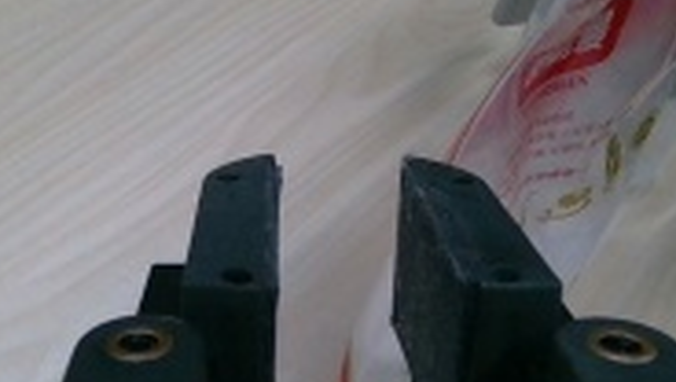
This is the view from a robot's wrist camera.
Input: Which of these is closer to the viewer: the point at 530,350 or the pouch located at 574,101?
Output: point at 530,350
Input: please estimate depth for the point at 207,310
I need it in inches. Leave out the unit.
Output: 3.2
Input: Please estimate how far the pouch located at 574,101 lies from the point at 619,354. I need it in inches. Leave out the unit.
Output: 4.2
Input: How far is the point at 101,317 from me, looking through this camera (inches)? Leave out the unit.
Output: 11.4
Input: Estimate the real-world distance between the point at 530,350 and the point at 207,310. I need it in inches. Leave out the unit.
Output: 1.3
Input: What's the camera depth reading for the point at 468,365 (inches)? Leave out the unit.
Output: 3.2
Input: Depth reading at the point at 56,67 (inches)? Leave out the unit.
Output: 14.7
